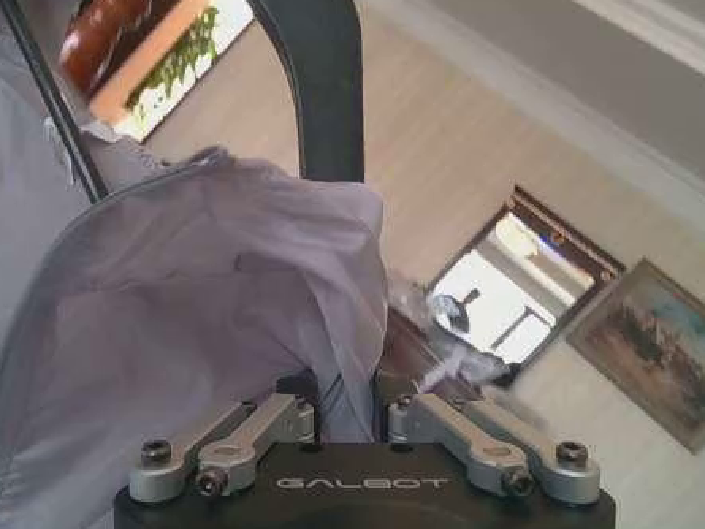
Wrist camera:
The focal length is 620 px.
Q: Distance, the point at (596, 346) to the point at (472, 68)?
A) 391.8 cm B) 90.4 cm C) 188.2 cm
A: C)
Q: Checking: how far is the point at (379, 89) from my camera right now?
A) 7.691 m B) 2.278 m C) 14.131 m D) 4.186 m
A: D)
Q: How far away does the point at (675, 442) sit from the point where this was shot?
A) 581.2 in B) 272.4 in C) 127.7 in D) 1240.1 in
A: C)
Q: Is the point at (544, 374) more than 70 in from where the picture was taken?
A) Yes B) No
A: A)
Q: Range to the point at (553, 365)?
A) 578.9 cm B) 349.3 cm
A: B)
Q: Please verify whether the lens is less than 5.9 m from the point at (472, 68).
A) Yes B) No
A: A)
